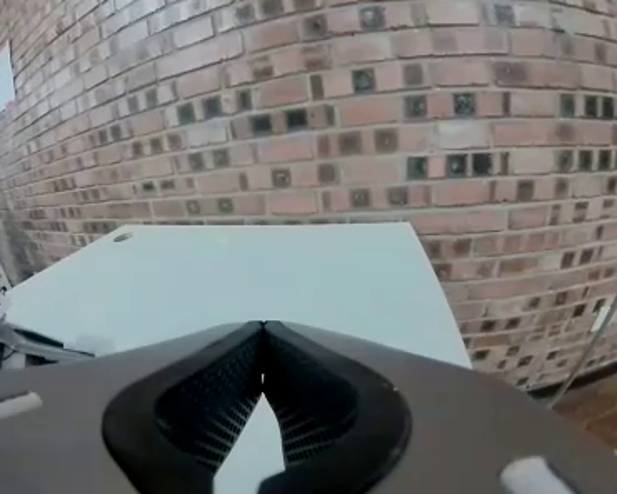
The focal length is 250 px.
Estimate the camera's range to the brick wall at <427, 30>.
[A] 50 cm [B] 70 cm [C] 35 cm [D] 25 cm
[C]
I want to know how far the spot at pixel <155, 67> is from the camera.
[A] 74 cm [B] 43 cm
[B]
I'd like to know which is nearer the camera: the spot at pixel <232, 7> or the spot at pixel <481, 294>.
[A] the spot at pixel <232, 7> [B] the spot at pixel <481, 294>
[A]
